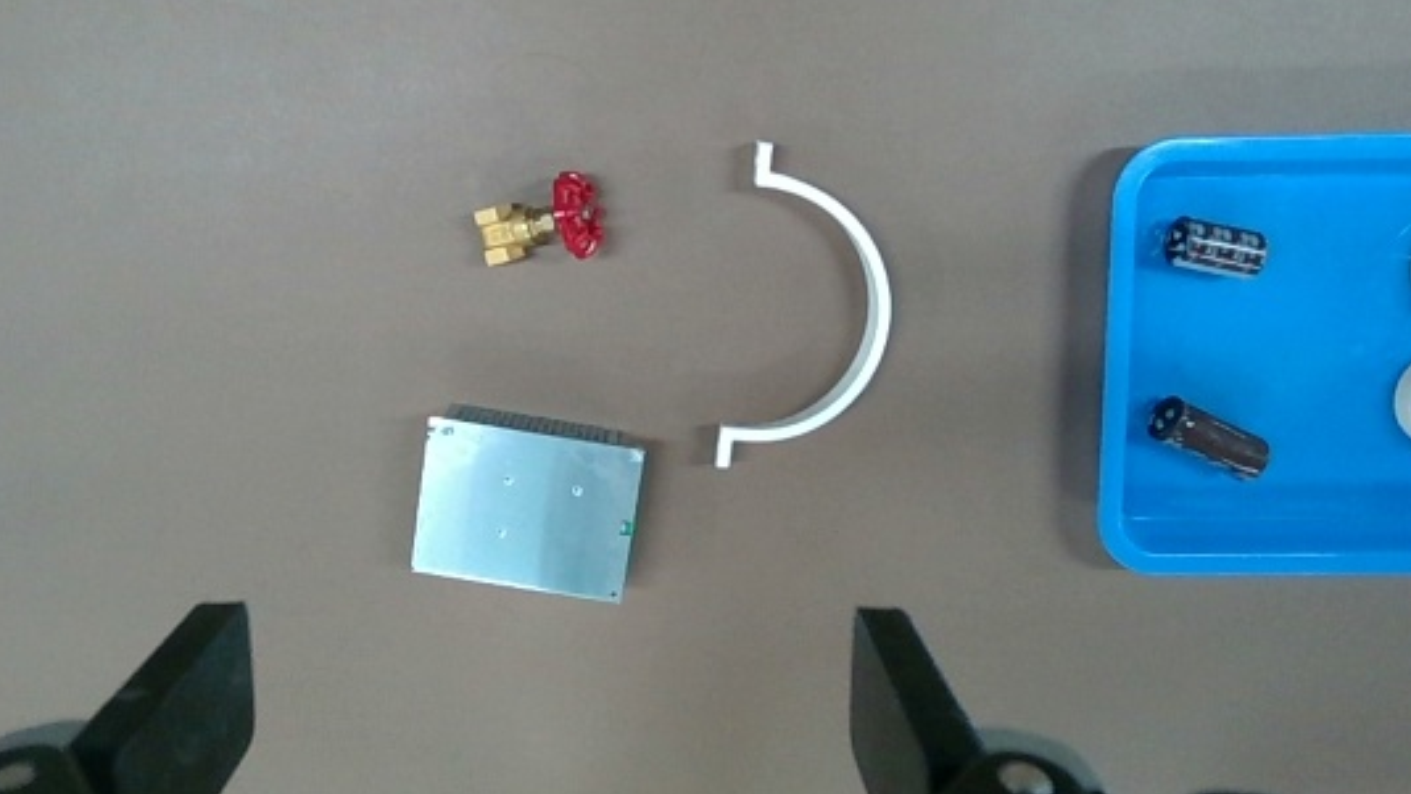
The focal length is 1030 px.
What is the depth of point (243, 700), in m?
0.151
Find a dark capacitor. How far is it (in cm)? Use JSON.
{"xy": [1177, 423], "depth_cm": 60.4}
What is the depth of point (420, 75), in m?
0.617
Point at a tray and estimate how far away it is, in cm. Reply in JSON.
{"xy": [1296, 352], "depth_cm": 62.1}
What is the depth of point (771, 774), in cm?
66.7
